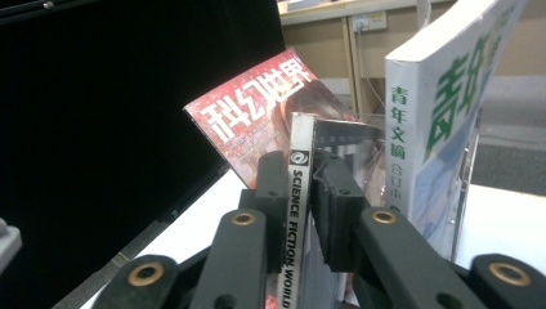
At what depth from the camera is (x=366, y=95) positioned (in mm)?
1749

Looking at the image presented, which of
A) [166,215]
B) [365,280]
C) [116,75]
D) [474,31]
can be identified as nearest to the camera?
[365,280]

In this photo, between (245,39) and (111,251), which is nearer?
(111,251)

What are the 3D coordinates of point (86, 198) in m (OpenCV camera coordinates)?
(-0.661, 0.157, 0.990)

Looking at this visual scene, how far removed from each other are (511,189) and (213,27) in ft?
4.748

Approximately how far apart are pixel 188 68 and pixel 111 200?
613 millimetres

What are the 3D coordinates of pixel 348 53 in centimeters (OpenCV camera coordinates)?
(42.5, -57.0, 157.1)

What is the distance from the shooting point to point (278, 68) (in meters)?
0.356

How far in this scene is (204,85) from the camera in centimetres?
127.0

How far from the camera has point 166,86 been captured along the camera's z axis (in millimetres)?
1143

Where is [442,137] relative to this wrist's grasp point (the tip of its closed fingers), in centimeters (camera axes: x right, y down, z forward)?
(9.8, -1.8, 6.4)

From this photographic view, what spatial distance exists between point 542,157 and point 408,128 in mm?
1578

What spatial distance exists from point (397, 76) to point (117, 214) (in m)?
1.179

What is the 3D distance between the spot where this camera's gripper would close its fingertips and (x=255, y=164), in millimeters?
180

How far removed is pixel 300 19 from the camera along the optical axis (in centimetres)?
161.0

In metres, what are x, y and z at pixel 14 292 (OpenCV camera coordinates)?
(-0.822, 0.441, 0.891)

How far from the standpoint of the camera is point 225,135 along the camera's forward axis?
285 mm

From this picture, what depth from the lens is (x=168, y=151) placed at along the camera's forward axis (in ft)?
3.905

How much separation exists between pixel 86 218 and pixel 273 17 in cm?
111.9

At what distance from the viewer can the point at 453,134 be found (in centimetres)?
19.1

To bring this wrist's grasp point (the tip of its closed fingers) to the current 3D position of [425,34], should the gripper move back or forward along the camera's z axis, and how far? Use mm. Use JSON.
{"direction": "forward", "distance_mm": 38}

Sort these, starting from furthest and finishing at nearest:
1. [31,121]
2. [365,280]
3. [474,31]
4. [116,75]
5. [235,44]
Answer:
[235,44]
[116,75]
[31,121]
[474,31]
[365,280]

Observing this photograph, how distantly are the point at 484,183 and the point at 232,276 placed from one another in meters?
1.481

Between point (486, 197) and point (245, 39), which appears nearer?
point (486, 197)

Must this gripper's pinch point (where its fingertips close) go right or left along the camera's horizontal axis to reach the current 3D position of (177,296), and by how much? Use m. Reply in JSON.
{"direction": "left", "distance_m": 0.028}

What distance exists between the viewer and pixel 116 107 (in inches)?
40.09

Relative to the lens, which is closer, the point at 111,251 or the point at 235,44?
the point at 111,251
